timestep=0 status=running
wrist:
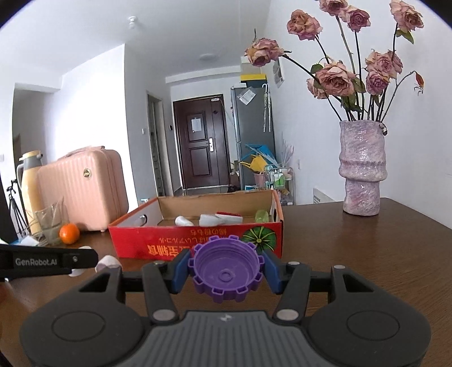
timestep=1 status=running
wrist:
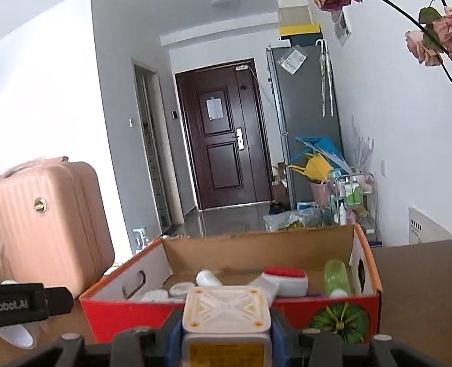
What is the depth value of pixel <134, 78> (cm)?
350.5 cm.
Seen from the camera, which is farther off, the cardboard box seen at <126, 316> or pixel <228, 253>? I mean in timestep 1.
Pixel <228, 253>.
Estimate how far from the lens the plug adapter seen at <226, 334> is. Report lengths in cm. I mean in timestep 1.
11.0 cm.
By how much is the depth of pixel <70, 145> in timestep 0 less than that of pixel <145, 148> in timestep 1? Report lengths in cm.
102.0 cm.
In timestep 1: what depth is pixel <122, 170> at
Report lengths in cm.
298.5 cm.
